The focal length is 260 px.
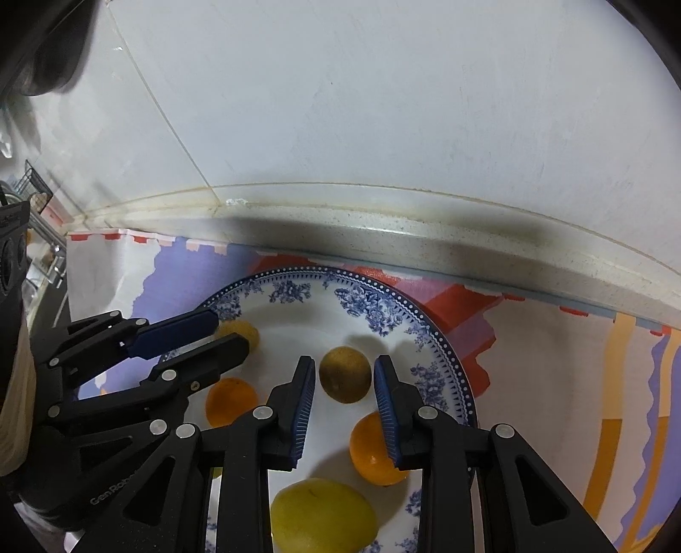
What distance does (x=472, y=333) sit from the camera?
5.52 inches

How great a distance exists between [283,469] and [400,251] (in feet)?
0.418

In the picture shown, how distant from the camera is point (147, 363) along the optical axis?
0.180 m

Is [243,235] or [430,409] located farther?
[243,235]

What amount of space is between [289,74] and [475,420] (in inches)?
7.36

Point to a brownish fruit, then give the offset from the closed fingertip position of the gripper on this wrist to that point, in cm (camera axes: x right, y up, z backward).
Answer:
[346, 374], offset (0.0, 0.2, 2.1)

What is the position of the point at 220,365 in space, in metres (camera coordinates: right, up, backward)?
(-0.063, -0.037, -0.119)

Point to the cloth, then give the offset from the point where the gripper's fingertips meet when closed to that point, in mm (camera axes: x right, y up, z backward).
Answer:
[553,361], offset (127, -6, 11)

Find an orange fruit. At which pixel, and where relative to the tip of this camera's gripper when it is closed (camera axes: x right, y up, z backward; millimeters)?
(373, 451), offset (12, -34, 29)

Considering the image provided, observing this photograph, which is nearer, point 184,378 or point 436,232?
point 184,378

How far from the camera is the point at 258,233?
0.608 ft

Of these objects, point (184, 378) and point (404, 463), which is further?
point (184, 378)

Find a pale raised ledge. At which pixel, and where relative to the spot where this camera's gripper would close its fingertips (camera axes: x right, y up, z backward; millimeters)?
(383, 225), offset (21, 74, -14)

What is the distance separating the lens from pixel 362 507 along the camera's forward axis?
84mm

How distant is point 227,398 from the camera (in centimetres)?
12.6

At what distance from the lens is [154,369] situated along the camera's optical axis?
9.0 centimetres

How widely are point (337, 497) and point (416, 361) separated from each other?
81mm

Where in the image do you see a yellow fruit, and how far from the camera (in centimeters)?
(324, 515), 7.6 centimeters

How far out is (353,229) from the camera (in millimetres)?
151

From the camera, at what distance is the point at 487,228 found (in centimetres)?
12.3

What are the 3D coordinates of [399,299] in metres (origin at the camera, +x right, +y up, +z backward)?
(0.032, -0.004, -0.152)

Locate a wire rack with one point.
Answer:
[36,187]

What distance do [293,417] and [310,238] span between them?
122mm
